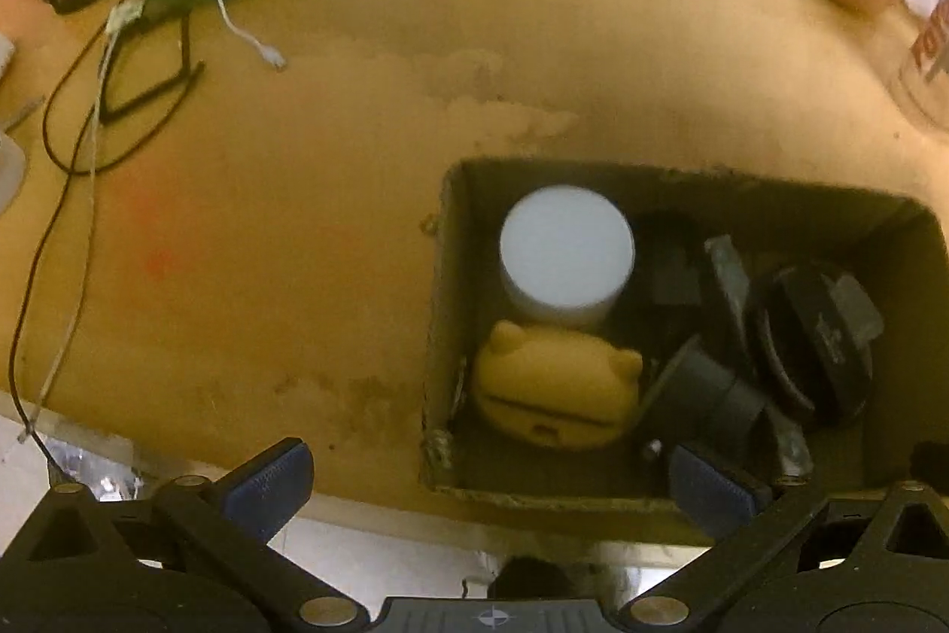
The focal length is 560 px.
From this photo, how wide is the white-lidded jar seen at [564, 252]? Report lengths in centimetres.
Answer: Around 5.3 cm.
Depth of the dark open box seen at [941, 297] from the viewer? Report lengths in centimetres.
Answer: Around 19.6 cm.
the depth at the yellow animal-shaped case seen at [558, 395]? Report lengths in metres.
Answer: Around 0.212 m.
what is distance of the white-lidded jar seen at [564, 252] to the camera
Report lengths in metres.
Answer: Around 0.214 m.
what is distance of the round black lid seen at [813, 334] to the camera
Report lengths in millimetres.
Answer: Around 211 mm.
